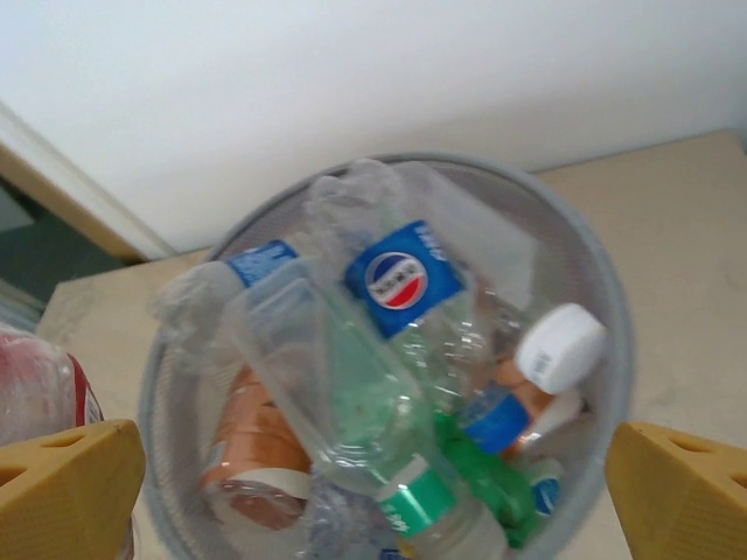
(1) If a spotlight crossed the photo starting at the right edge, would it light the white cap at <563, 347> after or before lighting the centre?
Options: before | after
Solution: before
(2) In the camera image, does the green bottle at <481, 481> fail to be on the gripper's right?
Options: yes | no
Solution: no
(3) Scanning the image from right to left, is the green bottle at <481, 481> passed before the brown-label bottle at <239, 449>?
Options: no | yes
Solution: yes
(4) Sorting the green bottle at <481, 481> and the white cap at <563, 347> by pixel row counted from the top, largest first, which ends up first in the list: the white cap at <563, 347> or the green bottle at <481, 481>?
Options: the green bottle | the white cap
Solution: the green bottle
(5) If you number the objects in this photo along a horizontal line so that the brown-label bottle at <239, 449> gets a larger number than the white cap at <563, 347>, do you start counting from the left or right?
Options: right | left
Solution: right
